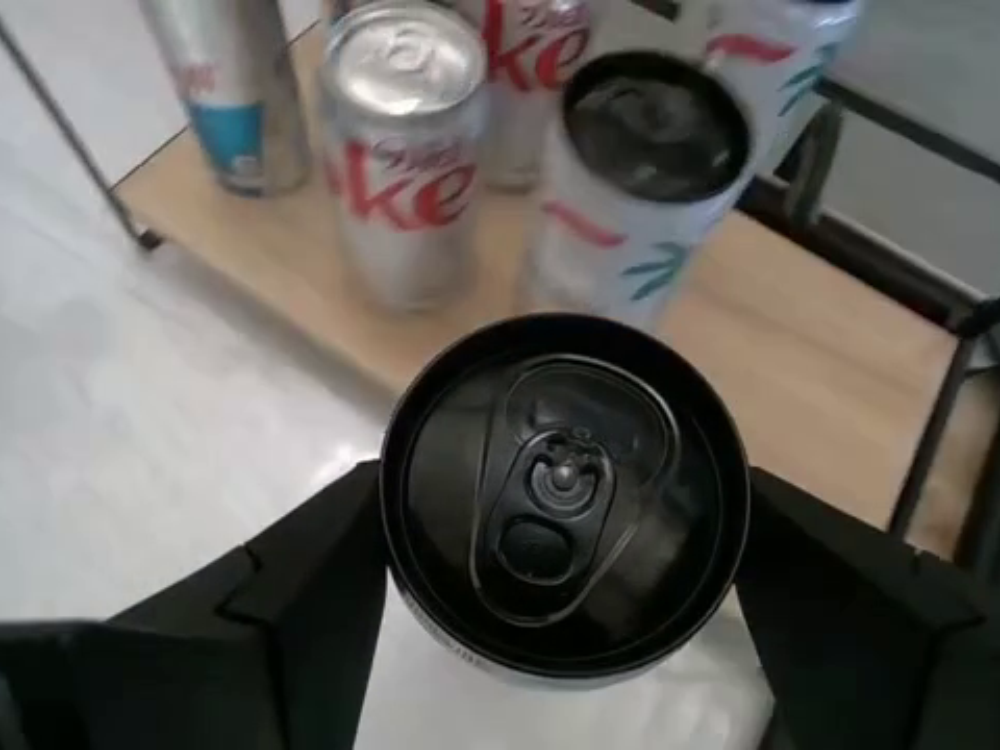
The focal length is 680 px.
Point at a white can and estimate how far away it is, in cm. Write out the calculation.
Location: (648, 144)
Endpoints: (544, 172), (731, 206)
Span in the image = √((731 - 544)² + (206 - 172)²) = 190 px
Actual span ≈ 5.1 cm
Distance = focal length × actual span / span in the image = 680 × 5.1 / 190 = 18.3 cm
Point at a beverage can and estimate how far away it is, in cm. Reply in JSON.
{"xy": [528, 40], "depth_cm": 27.3}
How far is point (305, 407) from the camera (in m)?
0.34
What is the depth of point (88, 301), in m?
0.36
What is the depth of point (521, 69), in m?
0.29
